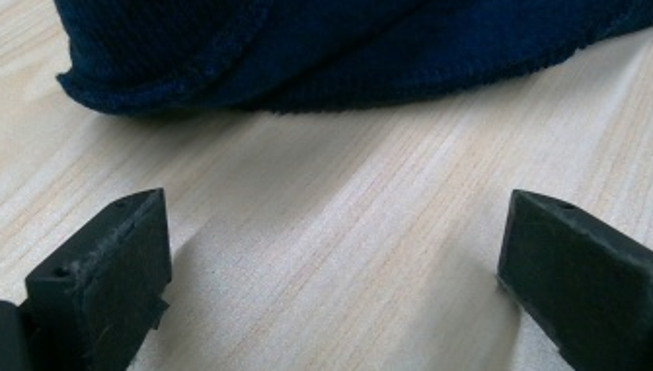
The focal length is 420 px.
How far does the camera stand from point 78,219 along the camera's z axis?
107mm

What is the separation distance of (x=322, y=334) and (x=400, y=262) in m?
0.03

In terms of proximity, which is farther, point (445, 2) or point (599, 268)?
point (445, 2)

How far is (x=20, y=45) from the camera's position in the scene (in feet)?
0.44

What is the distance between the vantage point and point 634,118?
0.14 meters

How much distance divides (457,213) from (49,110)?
12.3 cm

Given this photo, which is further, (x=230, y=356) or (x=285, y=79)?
(x=285, y=79)

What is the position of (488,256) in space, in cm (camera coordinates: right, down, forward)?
(4.1, 1.8, 11.0)

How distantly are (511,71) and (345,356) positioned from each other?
0.10 m

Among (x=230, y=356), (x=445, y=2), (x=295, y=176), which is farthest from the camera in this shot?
(x=445, y=2)

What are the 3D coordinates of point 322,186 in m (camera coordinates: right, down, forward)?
(-0.001, 0.000, 0.117)

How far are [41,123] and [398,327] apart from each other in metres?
0.12

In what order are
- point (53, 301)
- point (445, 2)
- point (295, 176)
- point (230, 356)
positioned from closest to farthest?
point (53, 301) → point (230, 356) → point (295, 176) → point (445, 2)

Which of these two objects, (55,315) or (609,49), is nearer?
(55,315)

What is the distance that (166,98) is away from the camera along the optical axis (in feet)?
0.33

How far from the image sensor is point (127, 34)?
0.293 feet

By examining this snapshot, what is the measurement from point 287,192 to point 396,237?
3.1 cm

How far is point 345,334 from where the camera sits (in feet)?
0.32

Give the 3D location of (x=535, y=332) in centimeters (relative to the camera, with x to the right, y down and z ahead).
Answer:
(4.9, 3.5, 10.2)

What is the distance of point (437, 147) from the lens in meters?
0.12

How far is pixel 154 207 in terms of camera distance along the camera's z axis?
0.267 ft

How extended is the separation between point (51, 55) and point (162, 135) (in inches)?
2.06

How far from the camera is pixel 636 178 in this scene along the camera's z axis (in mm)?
125
